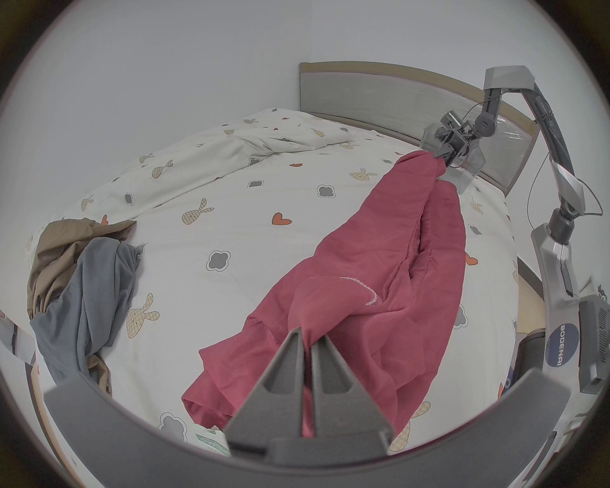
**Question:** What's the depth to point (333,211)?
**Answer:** ~0.342 metres

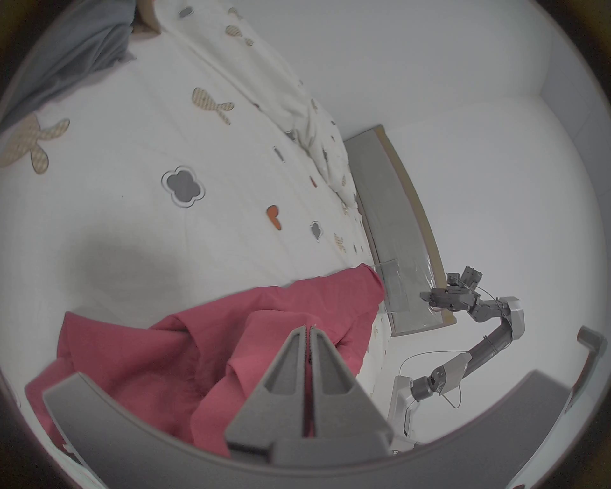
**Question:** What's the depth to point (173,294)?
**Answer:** ~0.108 metres

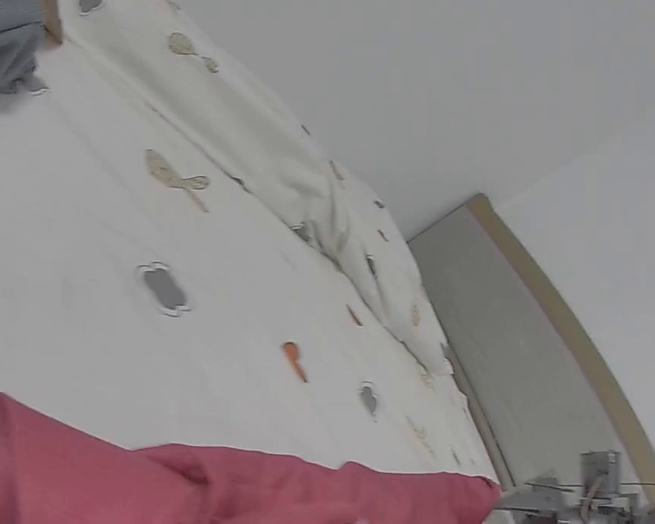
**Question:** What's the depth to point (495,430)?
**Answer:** ~1.045 metres

